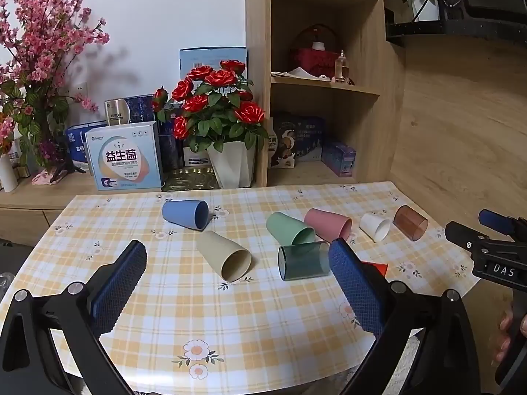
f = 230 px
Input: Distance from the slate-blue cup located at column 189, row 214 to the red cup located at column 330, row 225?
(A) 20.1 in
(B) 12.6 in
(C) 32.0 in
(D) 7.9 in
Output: B
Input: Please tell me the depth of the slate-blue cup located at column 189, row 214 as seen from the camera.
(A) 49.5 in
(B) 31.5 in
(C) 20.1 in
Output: C
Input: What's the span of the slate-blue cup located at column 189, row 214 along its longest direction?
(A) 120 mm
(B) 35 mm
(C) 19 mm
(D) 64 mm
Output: A
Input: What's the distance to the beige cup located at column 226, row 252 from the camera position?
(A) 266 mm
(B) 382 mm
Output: B
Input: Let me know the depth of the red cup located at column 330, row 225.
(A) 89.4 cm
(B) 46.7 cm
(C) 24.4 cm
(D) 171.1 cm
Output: B
